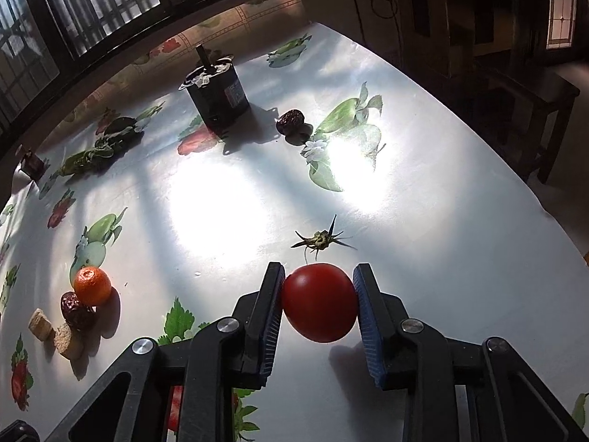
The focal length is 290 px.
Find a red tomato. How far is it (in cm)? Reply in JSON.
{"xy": [319, 302], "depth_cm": 9.8}
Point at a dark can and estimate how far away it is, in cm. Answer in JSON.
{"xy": [216, 98], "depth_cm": 27.6}
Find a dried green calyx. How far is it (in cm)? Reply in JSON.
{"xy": [322, 239], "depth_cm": 16.8}
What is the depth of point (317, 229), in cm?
17.4
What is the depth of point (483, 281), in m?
0.108
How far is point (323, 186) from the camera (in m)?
0.197
